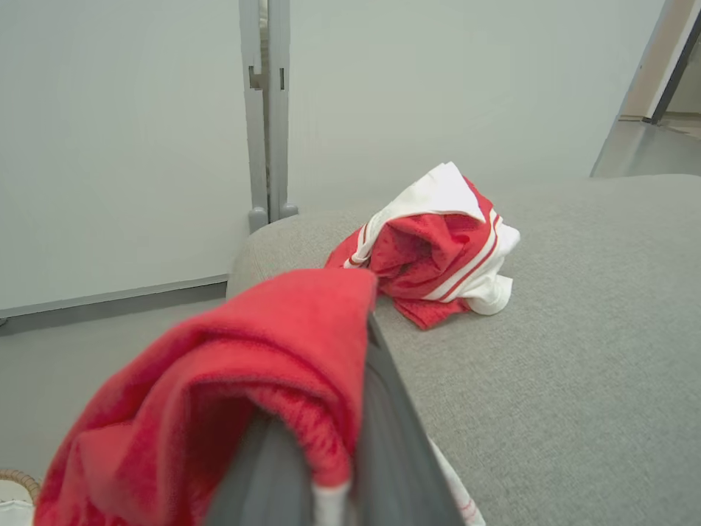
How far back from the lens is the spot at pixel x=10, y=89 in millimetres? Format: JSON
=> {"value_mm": 485}
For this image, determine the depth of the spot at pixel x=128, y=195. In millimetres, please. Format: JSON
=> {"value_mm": 635}
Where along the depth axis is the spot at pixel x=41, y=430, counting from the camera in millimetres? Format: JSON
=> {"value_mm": 537}
